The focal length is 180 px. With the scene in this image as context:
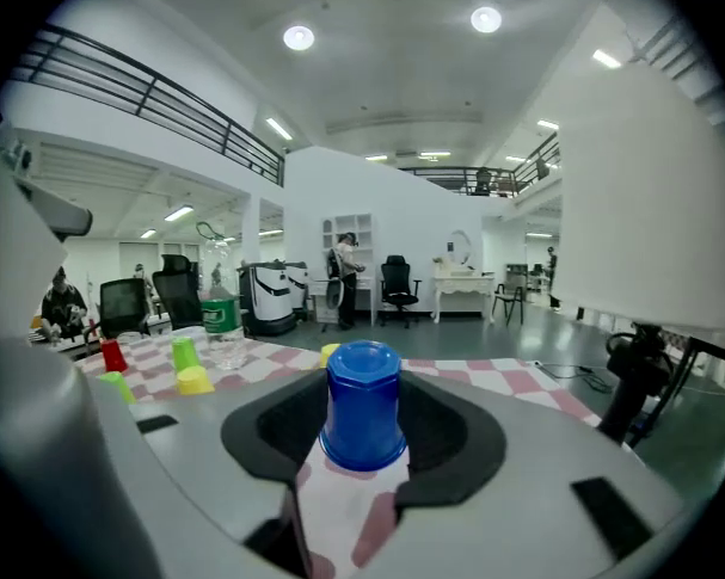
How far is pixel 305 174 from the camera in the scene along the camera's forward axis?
10.919ft

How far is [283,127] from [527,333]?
7946 millimetres

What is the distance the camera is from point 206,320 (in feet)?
1.050

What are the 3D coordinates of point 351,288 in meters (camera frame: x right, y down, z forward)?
(-0.160, -0.018, 2.659)

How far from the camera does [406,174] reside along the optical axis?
2920mm

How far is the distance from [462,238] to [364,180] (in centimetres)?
208.0

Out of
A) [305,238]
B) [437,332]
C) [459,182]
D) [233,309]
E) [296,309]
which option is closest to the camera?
[233,309]

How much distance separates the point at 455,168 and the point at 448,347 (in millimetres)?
4678

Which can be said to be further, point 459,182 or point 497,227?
point 497,227

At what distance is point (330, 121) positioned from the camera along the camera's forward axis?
4.591 metres

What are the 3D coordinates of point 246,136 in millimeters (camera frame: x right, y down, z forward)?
(-2261, -2953, 2490)

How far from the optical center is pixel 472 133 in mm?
4542

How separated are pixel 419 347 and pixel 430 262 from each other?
1637mm

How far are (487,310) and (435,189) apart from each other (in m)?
2.385

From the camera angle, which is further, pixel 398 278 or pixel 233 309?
pixel 398 278

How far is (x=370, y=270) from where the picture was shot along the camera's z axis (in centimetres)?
319.5

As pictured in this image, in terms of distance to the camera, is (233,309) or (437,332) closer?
(233,309)

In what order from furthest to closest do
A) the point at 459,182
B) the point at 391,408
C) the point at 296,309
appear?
the point at 459,182 > the point at 296,309 > the point at 391,408

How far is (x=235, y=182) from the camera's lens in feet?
7.632

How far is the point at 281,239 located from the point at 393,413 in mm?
6760

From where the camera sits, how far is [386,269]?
3.099m

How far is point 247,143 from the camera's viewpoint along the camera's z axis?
8.024 feet

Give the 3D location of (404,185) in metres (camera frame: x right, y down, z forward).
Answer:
(0.758, -1.884, 2.955)
